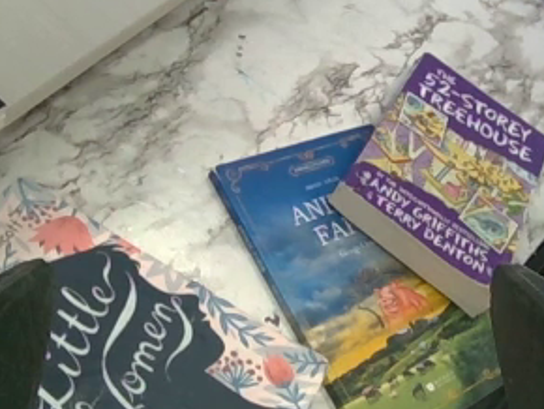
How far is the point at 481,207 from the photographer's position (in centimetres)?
52.9

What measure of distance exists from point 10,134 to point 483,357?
0.33 meters

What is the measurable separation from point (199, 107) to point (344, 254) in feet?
0.47

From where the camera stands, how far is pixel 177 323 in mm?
383

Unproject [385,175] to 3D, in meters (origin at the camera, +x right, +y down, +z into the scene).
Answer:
(0.078, -0.020, 0.502)

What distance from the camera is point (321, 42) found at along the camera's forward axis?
600 mm

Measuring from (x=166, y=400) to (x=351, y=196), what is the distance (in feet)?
0.63

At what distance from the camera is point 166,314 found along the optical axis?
15.16 inches

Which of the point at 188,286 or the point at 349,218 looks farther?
the point at 349,218

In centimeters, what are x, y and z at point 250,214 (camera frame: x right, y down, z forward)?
(-1.4, 0.6, 47.5)

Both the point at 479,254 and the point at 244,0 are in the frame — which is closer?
the point at 479,254

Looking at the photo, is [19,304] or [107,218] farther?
[107,218]

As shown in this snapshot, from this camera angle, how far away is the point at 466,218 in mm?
514

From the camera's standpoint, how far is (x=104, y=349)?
0.36 m

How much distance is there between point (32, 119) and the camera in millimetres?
460

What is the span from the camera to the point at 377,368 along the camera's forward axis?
0.45 metres

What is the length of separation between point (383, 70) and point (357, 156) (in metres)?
0.11

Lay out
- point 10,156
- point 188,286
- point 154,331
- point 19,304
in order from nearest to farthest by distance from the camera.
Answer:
1. point 19,304
2. point 154,331
3. point 188,286
4. point 10,156

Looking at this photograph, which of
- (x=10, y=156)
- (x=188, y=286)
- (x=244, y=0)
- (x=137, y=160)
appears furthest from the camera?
(x=244, y=0)

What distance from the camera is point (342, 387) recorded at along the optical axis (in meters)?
0.44

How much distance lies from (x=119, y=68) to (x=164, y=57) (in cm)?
3.6

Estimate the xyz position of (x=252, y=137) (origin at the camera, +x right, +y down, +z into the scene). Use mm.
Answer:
(-14, -47, 520)

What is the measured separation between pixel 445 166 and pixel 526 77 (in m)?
0.21
